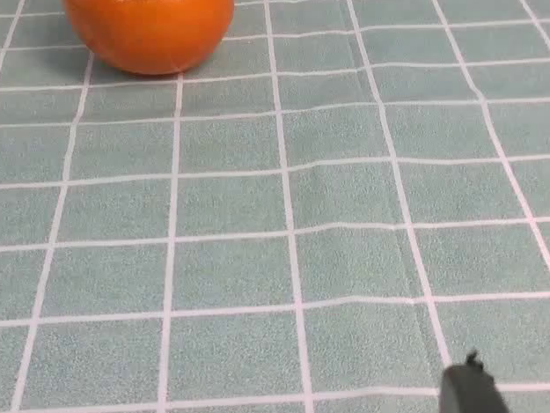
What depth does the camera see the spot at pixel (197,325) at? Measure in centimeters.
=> 28.4 centimeters.
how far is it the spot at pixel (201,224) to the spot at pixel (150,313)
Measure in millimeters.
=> 50 millimeters.
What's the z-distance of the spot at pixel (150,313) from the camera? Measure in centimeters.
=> 28.9 centimeters.
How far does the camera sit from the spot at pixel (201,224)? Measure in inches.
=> 12.8 inches.
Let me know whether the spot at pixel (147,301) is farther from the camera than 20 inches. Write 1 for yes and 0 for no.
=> 0
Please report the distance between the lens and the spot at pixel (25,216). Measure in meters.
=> 0.331 meters.
